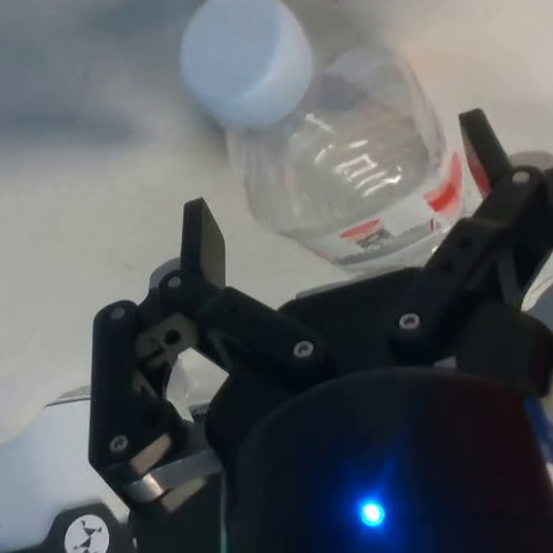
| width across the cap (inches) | 1.3 |
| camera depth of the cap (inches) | 7.1 |
